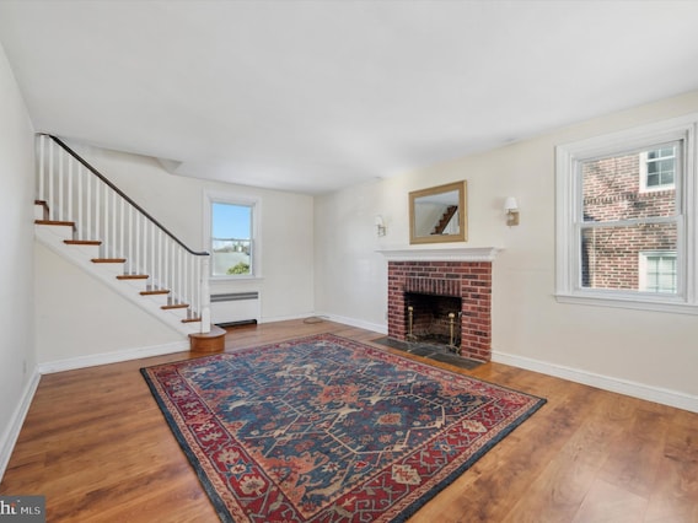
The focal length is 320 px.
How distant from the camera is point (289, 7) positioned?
172cm

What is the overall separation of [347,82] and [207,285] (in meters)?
3.26

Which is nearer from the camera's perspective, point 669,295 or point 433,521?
point 433,521

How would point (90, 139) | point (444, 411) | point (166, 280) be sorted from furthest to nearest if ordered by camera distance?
point (166, 280), point (90, 139), point (444, 411)

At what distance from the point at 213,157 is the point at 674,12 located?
433 centimetres

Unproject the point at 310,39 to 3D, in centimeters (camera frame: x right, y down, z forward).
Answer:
(-23, -134, 197)

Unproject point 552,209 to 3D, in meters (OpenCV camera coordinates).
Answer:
(2.08, -0.53, 3.27)

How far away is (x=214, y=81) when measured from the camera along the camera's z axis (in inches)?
96.1

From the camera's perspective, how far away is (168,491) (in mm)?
1673

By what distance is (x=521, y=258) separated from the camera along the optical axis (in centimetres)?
351

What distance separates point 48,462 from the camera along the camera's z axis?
1.92 meters

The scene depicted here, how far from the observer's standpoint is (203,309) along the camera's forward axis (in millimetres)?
4333

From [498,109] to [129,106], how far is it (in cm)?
323

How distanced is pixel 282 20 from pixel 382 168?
2956 millimetres

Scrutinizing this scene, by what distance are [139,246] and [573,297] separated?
204 inches

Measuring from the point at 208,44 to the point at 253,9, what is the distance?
47 centimetres

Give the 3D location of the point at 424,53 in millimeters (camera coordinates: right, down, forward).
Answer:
(487, -1335, 2067)

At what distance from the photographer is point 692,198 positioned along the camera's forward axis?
2.49 meters

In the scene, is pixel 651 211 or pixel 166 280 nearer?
pixel 651 211

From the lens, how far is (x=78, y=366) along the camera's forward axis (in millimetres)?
3554

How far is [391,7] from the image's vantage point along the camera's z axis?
170 cm

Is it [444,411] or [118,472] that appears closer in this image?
[118,472]

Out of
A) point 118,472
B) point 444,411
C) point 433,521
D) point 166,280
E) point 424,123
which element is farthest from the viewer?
point 166,280
